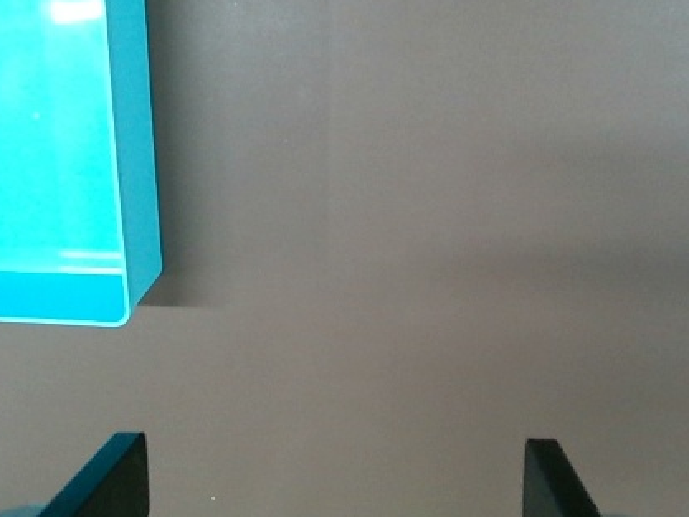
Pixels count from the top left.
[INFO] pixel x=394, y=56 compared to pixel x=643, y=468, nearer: pixel x=394, y=56
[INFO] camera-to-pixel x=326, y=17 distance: 55.1 cm
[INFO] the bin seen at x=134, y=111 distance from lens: 55.0 cm
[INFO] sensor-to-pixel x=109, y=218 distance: 62.1 cm
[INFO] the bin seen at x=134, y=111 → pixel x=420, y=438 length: 41.2 cm
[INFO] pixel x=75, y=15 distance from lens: 57.1 cm
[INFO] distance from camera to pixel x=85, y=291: 60.1 cm
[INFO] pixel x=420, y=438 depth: 65.1 cm
